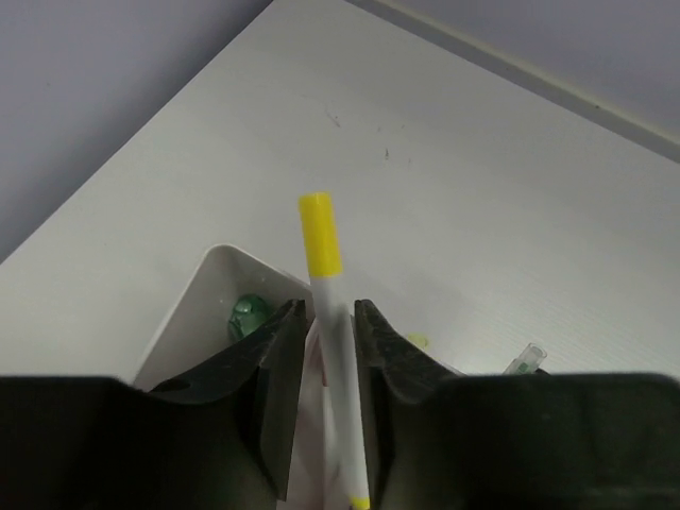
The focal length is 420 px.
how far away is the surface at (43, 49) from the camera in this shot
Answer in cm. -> 26cm.
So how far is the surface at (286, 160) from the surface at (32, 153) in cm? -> 18cm.
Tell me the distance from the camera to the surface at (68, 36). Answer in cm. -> 27cm.
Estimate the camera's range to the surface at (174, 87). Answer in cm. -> 36cm.
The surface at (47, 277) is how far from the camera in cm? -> 29cm.
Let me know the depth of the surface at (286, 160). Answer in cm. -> 33cm.
